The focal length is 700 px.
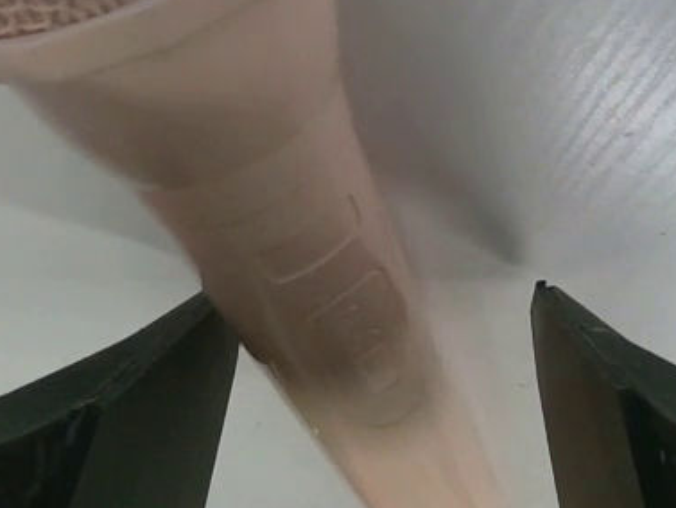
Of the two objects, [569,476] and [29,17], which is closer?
[29,17]

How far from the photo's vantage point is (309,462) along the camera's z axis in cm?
21.4

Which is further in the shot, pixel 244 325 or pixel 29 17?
pixel 244 325

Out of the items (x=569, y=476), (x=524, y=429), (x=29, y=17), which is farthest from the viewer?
(x=524, y=429)

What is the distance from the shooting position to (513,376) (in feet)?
0.600

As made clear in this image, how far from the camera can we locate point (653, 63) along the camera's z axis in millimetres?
123

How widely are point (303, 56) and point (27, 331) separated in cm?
12.1

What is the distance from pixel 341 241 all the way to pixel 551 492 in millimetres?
144

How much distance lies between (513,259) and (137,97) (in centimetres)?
9.4

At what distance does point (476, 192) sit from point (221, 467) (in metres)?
0.124

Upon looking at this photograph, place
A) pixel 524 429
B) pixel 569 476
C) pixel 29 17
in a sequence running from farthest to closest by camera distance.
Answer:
1. pixel 524 429
2. pixel 569 476
3. pixel 29 17

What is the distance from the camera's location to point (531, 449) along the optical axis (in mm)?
203

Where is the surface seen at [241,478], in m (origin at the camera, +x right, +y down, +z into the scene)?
(-0.029, 0.068, 0.222)

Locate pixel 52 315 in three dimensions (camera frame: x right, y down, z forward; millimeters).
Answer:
(-69, 15, 179)

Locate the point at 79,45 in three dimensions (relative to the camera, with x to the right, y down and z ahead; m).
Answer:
(-0.031, -0.025, 0.088)

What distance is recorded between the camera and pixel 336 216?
11.3 centimetres

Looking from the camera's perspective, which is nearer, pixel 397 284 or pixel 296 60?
pixel 296 60

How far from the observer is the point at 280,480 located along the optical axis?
0.726 feet

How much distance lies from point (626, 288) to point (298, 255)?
87mm

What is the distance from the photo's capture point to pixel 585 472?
0.105m

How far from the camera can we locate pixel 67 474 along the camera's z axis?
8.1 centimetres

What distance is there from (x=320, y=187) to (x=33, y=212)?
0.080 meters

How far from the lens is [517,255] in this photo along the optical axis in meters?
0.156
